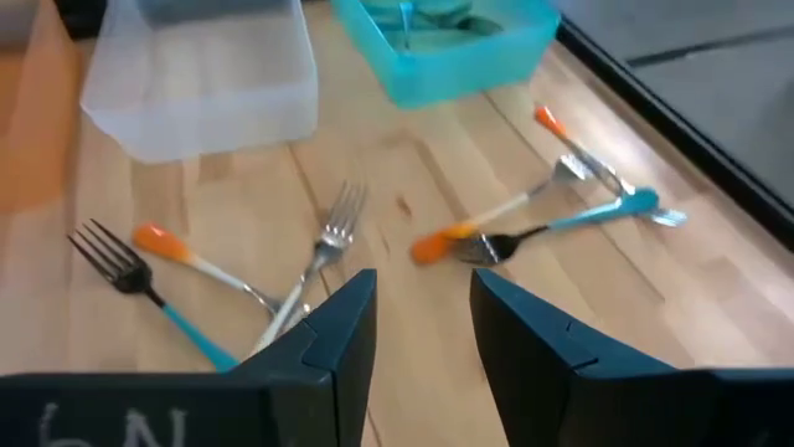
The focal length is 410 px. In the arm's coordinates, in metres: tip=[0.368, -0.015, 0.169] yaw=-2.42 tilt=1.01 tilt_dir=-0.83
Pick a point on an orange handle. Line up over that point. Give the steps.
Orange handle: pixel (158, 241)
Where the gripper would land: (419, 423)
Offset right in the image ≈ -0.203 m
Offset up in the image ≈ 0.127 m
Image right, in the arm's axes = (cos(yaw), sin(yaw)) = (cos(-2.42), sin(-2.42)) = (-0.751, -0.661)
Image up, in the arm's axes = (-sin(yaw), cos(yaw)) = (0.661, -0.751)
Move = offset right × image right + offset up × image up = -0.203 × (-0.751, -0.661) + 0.127 × (0.661, -0.751) = (0.236, 0.039) m
New position = tip + move = (0.368, -0.015) + (0.236, 0.039) = (0.604, 0.024) m
Distance to move = √(0.236² + 0.039²) = 0.239 m
Lined up to begin with (within 0.02 m)? 0.239 ≥ 0.02, so no
